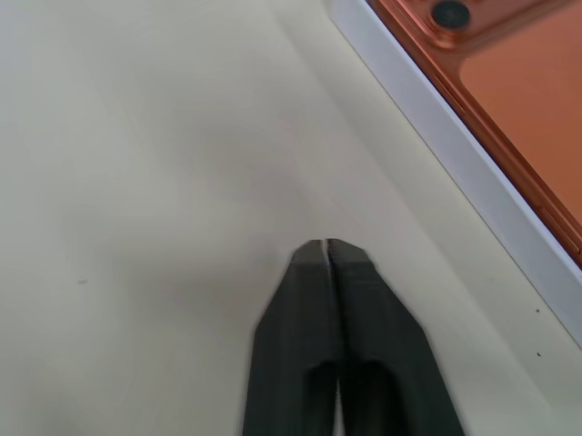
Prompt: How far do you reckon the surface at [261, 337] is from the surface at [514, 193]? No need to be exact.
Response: 0.09 m

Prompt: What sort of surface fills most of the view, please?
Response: A plain, pale off-white surface

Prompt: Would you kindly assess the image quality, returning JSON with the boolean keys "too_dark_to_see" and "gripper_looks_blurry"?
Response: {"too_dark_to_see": false, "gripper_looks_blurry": true}

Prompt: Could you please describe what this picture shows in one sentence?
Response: A dark gripper reaches in from the bottom over a pale surface, with part of a white-edged, copper-orange object visible in the top right corner.

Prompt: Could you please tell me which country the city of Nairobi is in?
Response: Kenya

